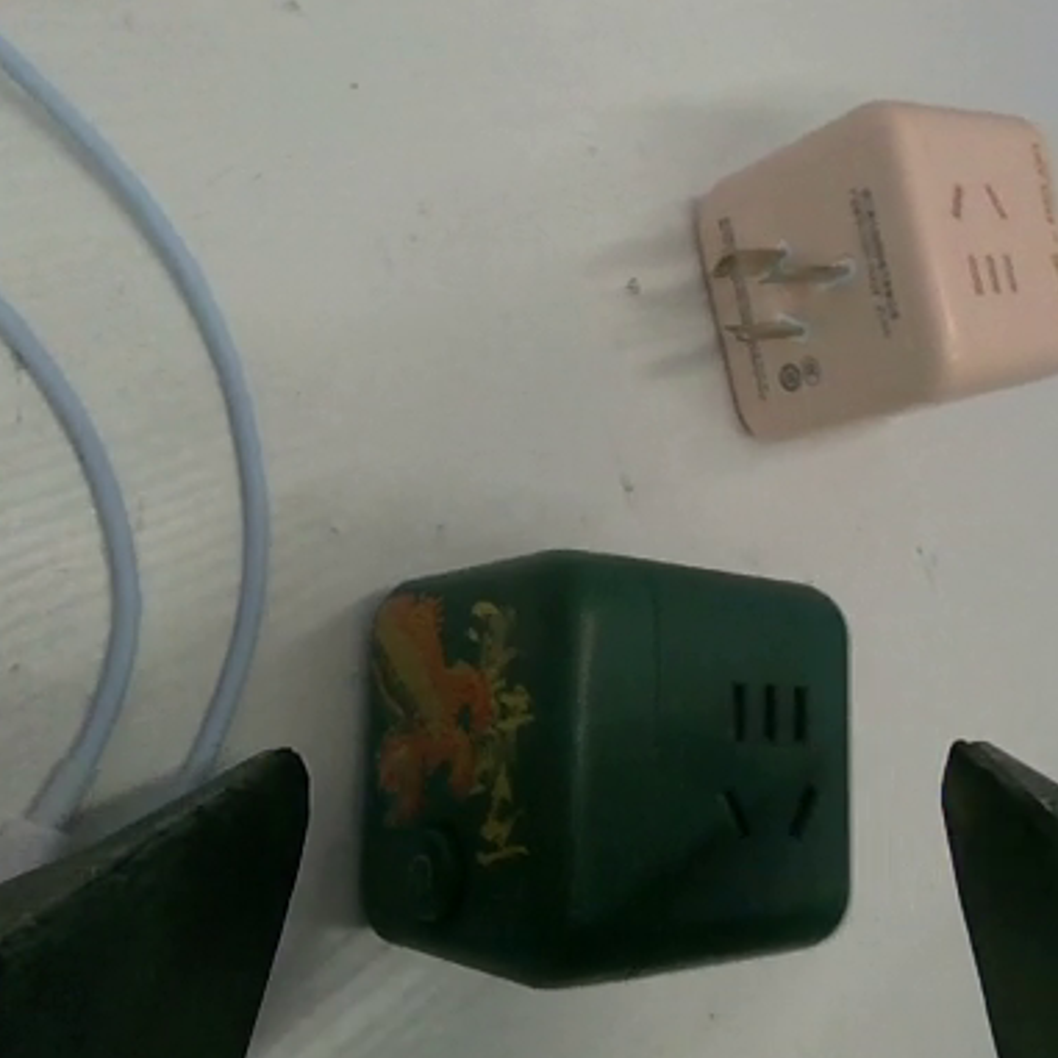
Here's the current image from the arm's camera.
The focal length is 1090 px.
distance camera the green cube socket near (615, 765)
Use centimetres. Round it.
It's roughly 14 centimetres from the lens.
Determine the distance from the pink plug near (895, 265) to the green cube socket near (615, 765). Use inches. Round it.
About 4 inches, straight-line.
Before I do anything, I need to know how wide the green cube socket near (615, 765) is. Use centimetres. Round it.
Something like 7 centimetres.
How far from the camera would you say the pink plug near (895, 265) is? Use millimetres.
The depth is 196 millimetres.
